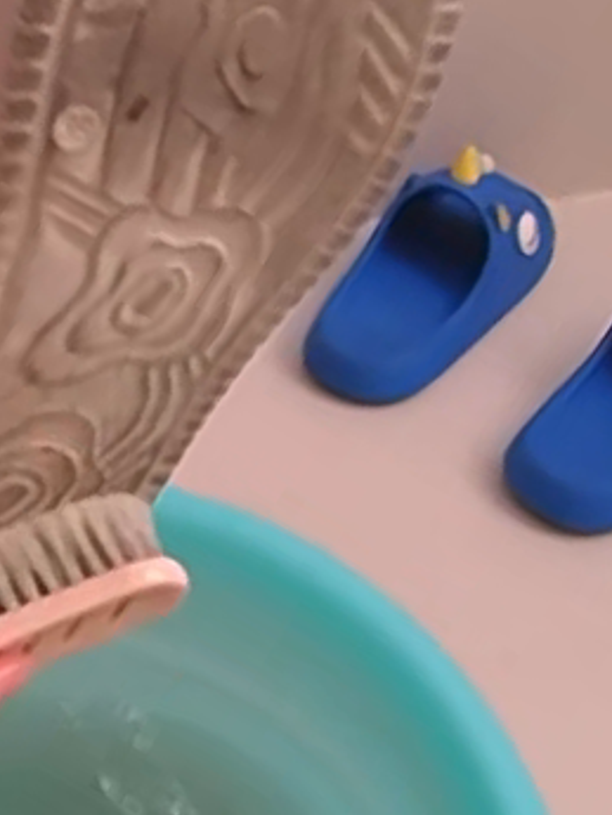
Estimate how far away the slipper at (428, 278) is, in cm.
83.4
